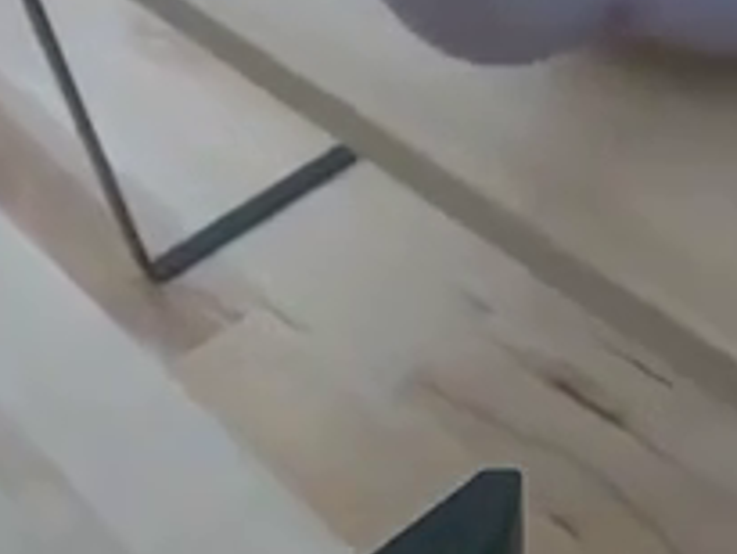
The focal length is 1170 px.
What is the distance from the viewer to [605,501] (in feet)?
1.060

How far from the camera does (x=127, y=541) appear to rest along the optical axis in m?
0.349

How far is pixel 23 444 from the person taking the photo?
1.263 ft

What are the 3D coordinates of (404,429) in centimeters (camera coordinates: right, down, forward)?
(1.2, 4.6, 35.7)

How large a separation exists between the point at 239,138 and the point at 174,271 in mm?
74

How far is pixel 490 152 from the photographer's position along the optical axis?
0.683 ft

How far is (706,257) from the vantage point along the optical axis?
7.08 inches

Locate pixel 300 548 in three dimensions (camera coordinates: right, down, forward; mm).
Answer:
(-18, 76, 335)

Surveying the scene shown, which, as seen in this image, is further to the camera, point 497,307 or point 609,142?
point 497,307

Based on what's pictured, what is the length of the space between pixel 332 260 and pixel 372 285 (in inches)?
0.80

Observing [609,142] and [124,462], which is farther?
[124,462]

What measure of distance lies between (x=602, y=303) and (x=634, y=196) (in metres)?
0.020

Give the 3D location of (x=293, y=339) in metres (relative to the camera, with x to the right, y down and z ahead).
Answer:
(-0.023, 0.021, 0.394)

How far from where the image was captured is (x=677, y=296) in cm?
17.6

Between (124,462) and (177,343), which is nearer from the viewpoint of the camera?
(124,462)

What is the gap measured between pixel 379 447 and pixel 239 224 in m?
0.120

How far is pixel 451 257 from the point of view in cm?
40.6

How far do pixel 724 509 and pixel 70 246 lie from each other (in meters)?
0.256

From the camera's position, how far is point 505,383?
36.1 centimetres

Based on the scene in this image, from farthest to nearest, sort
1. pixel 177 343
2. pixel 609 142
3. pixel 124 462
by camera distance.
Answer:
pixel 177 343 > pixel 124 462 > pixel 609 142

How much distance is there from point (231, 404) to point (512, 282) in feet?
0.322

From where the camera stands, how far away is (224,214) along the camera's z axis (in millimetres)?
445

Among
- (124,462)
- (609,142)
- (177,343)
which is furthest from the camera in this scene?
(177,343)
